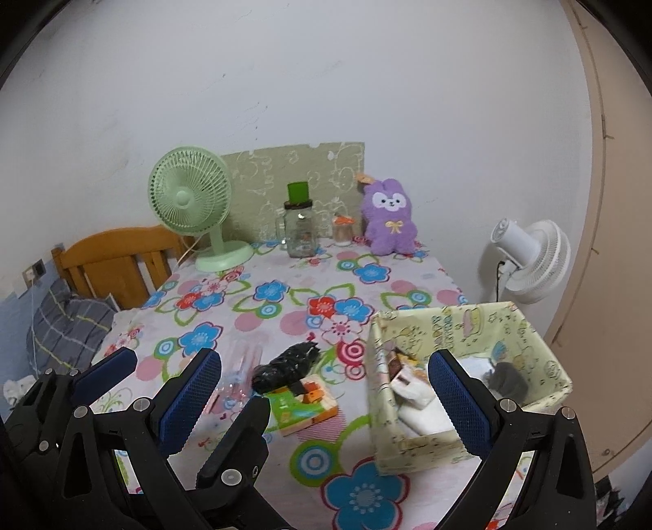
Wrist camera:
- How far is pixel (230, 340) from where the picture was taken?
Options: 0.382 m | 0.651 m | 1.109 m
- 0.382 m
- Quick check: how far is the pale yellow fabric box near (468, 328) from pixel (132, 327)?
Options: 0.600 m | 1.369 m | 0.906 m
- 0.600 m
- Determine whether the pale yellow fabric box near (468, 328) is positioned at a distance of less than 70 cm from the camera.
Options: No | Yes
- Yes
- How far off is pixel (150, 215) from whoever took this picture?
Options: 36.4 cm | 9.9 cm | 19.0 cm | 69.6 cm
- 69.6 cm
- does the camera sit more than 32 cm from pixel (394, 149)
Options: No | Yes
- Yes
